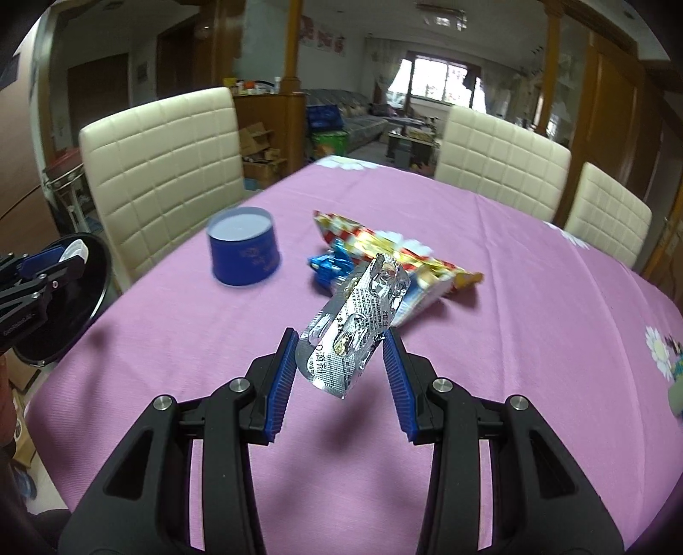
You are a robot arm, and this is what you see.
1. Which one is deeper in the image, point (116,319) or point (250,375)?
Point (116,319).
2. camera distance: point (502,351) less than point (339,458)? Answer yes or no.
No.
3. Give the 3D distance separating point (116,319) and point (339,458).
0.253 meters.
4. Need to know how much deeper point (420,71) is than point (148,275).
3.836 meters.
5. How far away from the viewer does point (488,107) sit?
3.856 meters.
